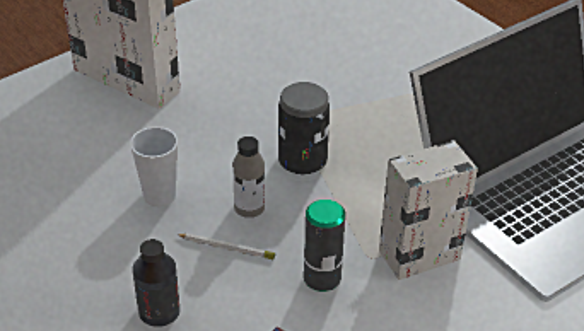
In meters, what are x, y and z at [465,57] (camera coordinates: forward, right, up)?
(1.521, 0.253, 0.158)

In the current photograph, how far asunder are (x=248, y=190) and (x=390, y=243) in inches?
8.69

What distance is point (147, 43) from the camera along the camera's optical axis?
1647mm

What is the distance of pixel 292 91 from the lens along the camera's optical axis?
61.44 inches

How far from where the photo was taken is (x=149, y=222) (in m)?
1.532

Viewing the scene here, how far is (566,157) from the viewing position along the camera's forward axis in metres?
1.634

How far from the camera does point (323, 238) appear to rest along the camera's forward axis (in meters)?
1.359

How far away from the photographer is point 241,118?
1.714 meters

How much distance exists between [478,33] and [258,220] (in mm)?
628

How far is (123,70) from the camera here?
1.723 metres

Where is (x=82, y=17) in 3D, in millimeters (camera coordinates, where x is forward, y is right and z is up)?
(1706, -338, 238)

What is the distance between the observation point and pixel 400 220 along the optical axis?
1391mm

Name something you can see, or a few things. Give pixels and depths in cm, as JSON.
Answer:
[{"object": "cup", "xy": [156, 168], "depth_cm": 149.4}, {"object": "bottle", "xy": [248, 178], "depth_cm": 148.9}]
